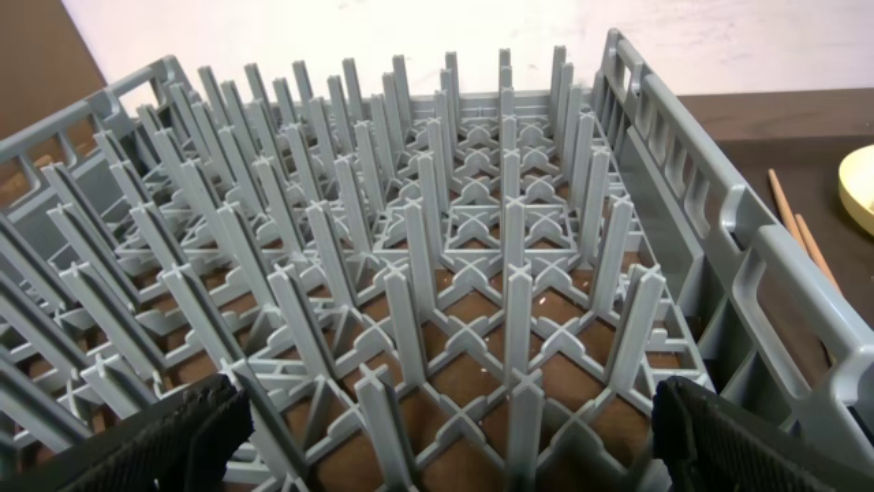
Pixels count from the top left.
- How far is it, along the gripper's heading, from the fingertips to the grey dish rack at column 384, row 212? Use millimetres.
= 265
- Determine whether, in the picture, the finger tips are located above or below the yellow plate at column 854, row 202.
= below
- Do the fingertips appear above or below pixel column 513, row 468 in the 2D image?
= above
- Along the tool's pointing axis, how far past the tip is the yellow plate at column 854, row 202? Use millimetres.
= 236
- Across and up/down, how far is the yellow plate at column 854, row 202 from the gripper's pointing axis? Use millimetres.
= 306 to the right, 42 down
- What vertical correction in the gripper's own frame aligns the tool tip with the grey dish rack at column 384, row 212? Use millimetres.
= 62 down
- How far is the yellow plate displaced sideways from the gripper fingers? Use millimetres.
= 306 to the right
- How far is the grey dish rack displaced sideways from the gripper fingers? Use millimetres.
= 45 to the left
